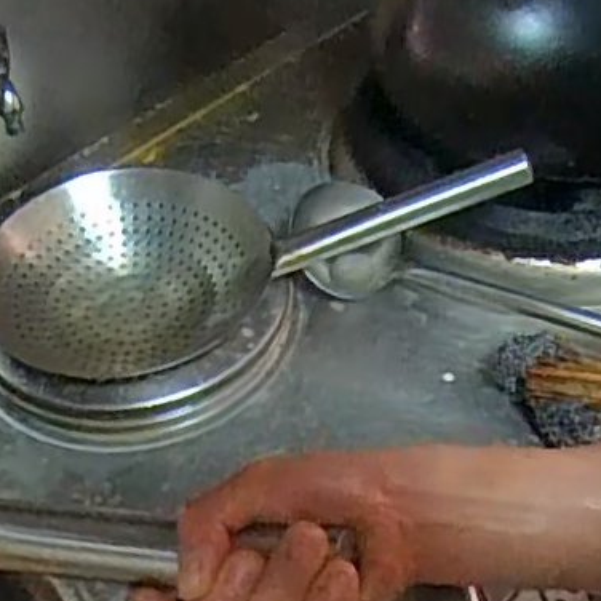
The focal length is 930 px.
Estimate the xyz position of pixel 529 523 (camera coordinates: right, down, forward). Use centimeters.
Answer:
(9.5, 9.3, 39.9)

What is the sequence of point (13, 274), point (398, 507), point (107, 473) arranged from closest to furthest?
point (398, 507) < point (107, 473) < point (13, 274)

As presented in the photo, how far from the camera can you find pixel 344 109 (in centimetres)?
113.3

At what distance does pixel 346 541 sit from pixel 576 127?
963 millimetres

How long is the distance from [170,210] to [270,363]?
205 mm

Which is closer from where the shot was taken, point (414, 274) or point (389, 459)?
point (389, 459)

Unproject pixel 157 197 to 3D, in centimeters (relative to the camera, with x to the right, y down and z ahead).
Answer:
(-14.7, -10.6, 94.0)

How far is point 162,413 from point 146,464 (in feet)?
0.143

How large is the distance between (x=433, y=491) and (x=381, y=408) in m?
0.423

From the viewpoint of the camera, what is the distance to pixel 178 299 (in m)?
0.891

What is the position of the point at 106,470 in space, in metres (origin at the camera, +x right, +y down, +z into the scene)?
(-0.162, 0.141, 0.774)

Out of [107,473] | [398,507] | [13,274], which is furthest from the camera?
[13,274]

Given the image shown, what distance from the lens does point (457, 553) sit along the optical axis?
1.301 ft

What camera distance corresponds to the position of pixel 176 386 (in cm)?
77.4

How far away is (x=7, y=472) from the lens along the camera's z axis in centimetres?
76.4

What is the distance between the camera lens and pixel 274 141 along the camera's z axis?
1.129 metres

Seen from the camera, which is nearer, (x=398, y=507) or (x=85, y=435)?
(x=398, y=507)

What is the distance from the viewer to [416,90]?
1097 millimetres

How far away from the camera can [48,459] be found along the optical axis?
77.5cm

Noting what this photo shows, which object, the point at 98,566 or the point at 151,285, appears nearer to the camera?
the point at 98,566

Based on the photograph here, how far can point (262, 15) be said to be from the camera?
3.897 ft

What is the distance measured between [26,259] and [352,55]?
44.4cm

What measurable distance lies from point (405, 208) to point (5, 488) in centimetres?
40.6
